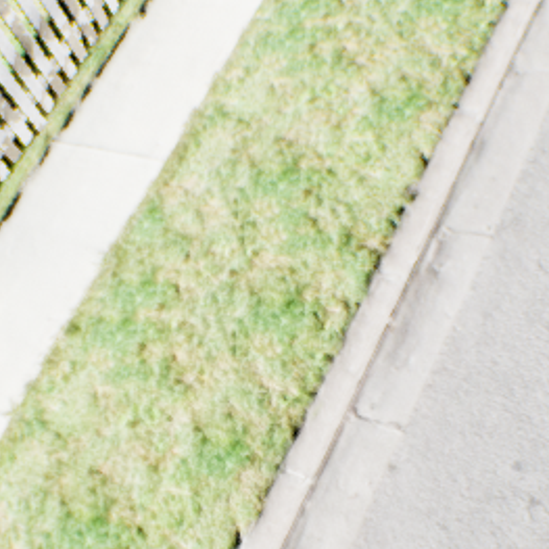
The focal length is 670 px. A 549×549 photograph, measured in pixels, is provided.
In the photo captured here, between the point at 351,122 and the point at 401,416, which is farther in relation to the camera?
the point at 351,122

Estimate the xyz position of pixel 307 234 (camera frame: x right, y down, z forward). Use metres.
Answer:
(0.21, -0.22, 4.52)

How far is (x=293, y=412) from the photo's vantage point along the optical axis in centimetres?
384

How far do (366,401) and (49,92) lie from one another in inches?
169

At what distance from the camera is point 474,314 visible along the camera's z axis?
4.01 meters

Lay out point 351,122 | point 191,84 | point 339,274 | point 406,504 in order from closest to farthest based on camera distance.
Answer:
point 406,504
point 339,274
point 351,122
point 191,84

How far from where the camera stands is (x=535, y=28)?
5103mm

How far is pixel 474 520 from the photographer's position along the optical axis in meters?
3.34

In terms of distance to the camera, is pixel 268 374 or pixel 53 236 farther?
pixel 53 236

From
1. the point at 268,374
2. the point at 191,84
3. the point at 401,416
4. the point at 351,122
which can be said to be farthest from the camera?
the point at 191,84

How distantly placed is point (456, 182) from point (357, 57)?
1.33 metres

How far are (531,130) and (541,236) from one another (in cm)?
82

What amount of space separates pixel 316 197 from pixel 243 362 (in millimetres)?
1267

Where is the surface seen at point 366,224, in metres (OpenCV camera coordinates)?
(0.57, -0.28, 4.44)

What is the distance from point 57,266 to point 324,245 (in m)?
2.05

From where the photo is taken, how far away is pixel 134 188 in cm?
523

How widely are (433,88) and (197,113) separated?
5.78 ft

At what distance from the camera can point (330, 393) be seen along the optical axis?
12.6 ft

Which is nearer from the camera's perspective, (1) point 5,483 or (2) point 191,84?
(1) point 5,483

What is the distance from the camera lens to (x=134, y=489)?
12.6ft

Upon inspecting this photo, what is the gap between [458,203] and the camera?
4476mm

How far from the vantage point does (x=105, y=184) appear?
536cm

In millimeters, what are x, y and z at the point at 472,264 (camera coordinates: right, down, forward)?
(1187, -25, 4198)
